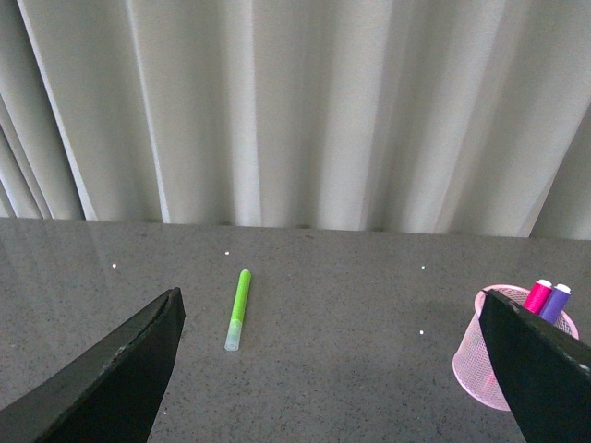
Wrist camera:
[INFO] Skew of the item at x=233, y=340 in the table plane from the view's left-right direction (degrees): 88
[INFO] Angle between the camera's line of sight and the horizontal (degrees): 31
